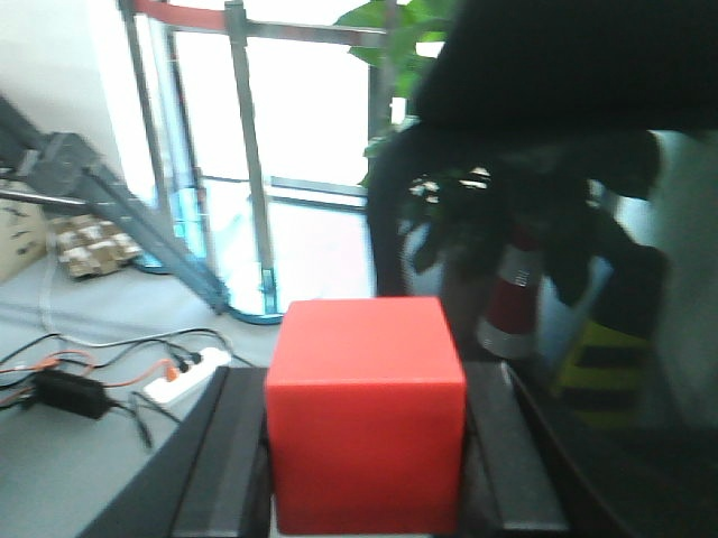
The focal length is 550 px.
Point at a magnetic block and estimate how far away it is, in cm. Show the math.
Pixel: (365, 416)
Endpoints: (267, 415), (466, 415)
Size in pixels = 466 - 267 = 199 px
Physical size ~ 3.4 cm
Depth = focal length * physical size / size in pixels = 550 * 3.4 / 199 = 9.4 cm
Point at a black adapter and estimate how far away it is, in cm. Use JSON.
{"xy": [71, 395], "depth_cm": 129.4}
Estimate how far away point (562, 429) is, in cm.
8.9
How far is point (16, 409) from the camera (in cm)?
131.6
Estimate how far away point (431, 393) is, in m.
0.093
